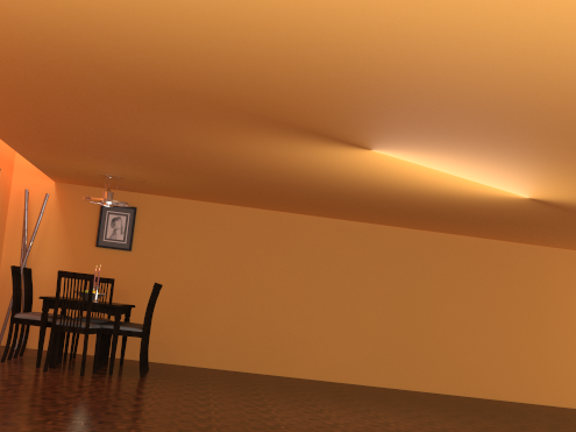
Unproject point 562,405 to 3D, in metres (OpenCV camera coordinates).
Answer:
(2.98, 2.06, 10.99)

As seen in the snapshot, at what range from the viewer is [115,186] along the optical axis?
10.4 metres

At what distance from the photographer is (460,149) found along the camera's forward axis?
5.76 m

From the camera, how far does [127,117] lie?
612cm

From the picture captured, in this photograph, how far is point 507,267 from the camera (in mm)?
11053

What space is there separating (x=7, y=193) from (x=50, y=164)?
1.57 metres

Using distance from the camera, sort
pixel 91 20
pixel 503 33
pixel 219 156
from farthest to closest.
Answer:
pixel 219 156
pixel 91 20
pixel 503 33

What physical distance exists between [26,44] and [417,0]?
2038mm

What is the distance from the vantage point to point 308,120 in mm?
5476

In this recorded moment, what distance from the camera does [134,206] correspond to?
10.8 metres

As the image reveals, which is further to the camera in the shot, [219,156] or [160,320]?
[160,320]

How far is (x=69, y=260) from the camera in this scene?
1067cm

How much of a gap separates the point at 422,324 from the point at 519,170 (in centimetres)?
492

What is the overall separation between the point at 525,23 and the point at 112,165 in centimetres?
581

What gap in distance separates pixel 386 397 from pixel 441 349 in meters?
1.62

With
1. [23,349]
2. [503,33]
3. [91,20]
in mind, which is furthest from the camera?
[23,349]

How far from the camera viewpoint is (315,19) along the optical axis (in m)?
3.58

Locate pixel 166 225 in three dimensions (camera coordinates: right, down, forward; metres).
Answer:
(-1.25, 0.10, 10.79)

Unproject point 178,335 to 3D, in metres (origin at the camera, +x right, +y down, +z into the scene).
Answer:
(-1.13, 1.24, 10.71)

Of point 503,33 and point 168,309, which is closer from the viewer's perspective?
point 503,33

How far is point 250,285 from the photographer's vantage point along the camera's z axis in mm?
10812

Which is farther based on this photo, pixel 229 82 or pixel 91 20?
pixel 229 82

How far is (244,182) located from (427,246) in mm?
3065
